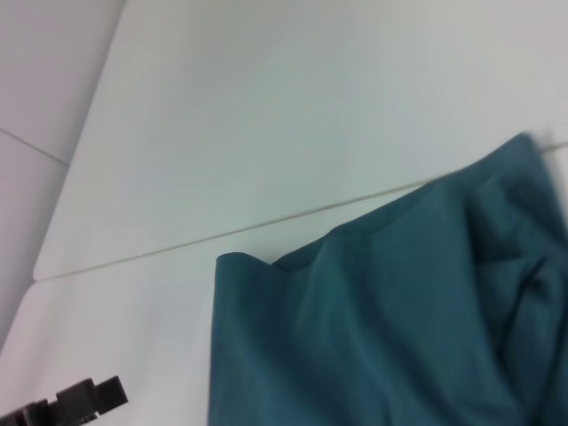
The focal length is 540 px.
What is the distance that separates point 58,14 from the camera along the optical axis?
961 mm

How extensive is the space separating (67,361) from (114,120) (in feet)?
1.30

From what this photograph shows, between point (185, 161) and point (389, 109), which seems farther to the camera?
point (185, 161)

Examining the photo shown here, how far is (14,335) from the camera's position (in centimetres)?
77.6

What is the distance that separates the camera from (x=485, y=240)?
340 millimetres

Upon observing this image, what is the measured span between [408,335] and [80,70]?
850 mm

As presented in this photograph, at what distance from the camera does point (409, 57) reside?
0.47 metres

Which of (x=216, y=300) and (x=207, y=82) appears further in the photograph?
(x=207, y=82)

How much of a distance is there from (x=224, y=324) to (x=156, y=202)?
0.952ft

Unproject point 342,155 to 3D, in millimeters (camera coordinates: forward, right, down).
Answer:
(479, 47, -53)

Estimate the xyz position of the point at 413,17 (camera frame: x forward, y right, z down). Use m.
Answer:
(0.491, 0.112, -0.179)

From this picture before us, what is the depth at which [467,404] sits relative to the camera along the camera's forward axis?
0.990 feet

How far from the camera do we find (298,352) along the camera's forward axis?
38.3 centimetres

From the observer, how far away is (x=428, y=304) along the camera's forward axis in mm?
354

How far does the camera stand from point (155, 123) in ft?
2.50

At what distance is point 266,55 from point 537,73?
0.34m

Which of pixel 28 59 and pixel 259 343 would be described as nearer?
pixel 259 343

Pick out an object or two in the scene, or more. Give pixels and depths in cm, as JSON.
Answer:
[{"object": "shirt", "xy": [398, 328], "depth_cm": 35.1}]
